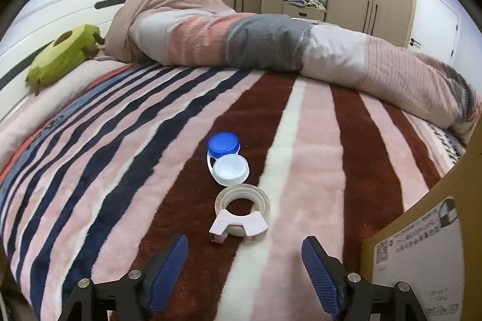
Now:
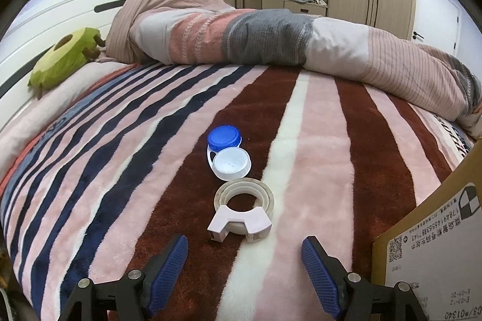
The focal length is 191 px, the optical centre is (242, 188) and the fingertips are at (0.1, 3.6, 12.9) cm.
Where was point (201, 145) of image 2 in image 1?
[201, 150]
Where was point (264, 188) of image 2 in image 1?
[261, 194]
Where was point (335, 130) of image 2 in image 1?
[329, 139]
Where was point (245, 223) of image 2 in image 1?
[244, 226]
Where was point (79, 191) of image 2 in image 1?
[80, 191]
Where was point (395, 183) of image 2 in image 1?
[384, 190]
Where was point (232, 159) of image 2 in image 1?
[231, 165]
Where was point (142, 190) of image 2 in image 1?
[143, 192]
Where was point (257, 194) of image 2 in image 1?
[254, 199]
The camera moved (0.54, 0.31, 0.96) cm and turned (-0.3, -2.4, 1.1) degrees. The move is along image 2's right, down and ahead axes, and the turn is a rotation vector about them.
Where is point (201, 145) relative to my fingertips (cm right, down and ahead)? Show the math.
Match in image 1: (201, 150)
Lens distortion: small
With the camera's turn undone = (201, 150) rotated by (0.3, 2.4, -1.1) degrees = (209, 150)
Parallax in x = 209 - 201 = 8 px, too small to triangulate
Depth ≈ 18.4 cm
Right of the camera ≈ -4.1 cm
Down from the camera ≈ -4.3 cm
From the fingertips = (right, down, depth) - fingertips = (-4.1, -4.3, 18.4) - (0.1, 3.6, 12.9) = (-4.2, -7.9, 5.5) cm
Between the fingers? no
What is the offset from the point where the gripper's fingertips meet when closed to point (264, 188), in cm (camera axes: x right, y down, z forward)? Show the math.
Match in image 1: (261, 194)
Lens distortion: small
With the camera's turn undone = (261, 194) rotated by (0.3, 2.4, -1.1) degrees = (269, 193)
Parallax in x = 269 - 264 = 5 px, too small to triangulate
Depth ≈ 14.1 cm
Right of the camera = (x - centre x) · depth / focal length = (264 - 242) · 14.1 / 191 = 1.6 cm
Down from the camera = (y - centre y) · depth / focal length = (188 - 188) · 14.1 / 191 = 0.0 cm
From the fingertips = (right, down, depth) - fingertips = (1.6, 0.0, 14.1) - (0.1, 3.6, 12.9) = (1.5, -3.6, 1.2) cm
Between the fingers? no
